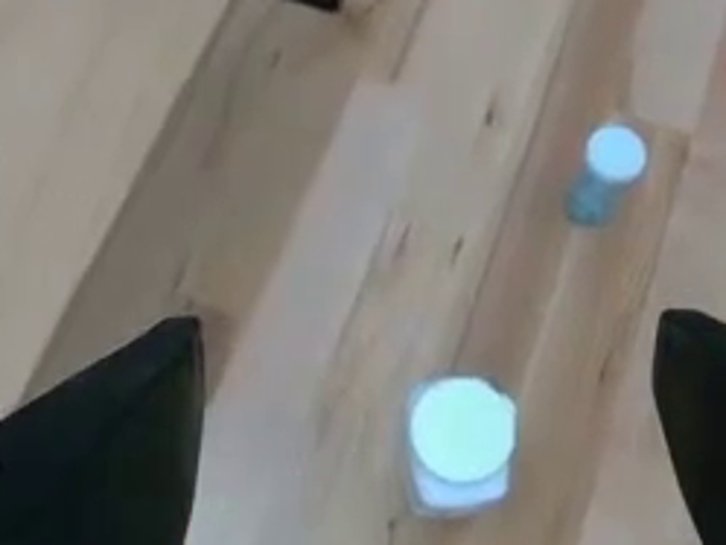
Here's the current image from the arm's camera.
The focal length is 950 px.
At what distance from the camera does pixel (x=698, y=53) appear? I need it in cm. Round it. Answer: ~51 cm
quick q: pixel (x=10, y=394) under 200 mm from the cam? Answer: no
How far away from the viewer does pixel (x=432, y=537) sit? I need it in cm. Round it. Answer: ~43 cm
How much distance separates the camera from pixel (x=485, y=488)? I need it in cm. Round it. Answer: ~37 cm
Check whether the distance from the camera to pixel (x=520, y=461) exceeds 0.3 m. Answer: yes
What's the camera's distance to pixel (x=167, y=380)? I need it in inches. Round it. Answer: ~3 in
